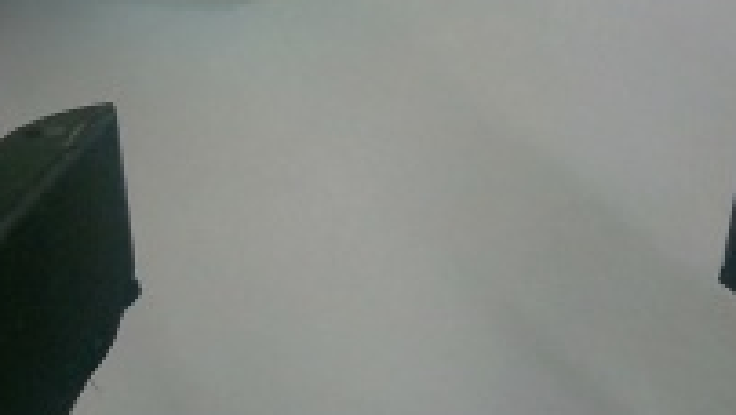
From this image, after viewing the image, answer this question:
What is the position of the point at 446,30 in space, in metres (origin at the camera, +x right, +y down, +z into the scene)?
(0.022, -0.049, 0.217)

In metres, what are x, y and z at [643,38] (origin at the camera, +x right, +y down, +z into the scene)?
(0.070, -0.043, 0.198)

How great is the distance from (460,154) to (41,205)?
13.2 cm

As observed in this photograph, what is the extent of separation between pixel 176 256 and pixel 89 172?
124 millimetres

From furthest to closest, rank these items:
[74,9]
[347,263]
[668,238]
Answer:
[74,9]
[347,263]
[668,238]

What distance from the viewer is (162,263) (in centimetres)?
21.1

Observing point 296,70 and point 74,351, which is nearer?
point 74,351

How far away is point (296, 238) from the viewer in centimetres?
20.2

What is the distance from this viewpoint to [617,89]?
0.194 meters

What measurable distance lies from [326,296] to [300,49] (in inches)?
3.09

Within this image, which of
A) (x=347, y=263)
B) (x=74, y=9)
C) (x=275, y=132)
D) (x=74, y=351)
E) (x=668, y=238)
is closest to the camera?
(x=74, y=351)

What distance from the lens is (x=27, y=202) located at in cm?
7.7

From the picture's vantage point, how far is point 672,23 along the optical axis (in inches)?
7.77

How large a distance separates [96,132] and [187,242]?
12.3cm

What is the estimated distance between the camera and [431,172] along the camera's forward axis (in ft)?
0.653

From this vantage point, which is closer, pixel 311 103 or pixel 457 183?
pixel 457 183

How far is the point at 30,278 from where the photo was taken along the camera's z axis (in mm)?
77

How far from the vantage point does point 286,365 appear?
188 millimetres

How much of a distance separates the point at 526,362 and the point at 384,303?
0.117 feet

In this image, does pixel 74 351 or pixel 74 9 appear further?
pixel 74 9

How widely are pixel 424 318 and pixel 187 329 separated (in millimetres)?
61

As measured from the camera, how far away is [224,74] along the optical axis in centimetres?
23.4

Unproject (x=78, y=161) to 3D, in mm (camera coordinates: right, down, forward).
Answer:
(-32, -5, 87)
